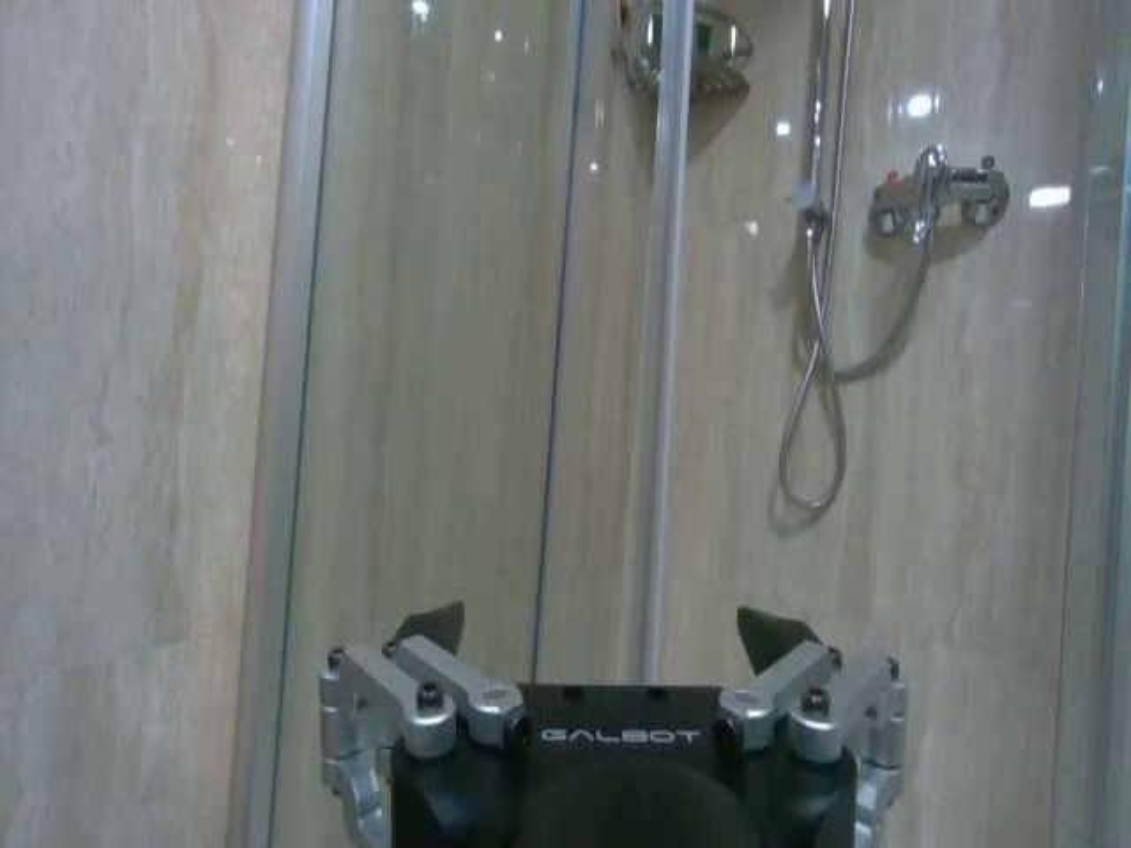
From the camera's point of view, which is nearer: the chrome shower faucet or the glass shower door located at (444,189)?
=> The glass shower door.
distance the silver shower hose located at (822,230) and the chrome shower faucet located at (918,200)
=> About 7.0 inches.
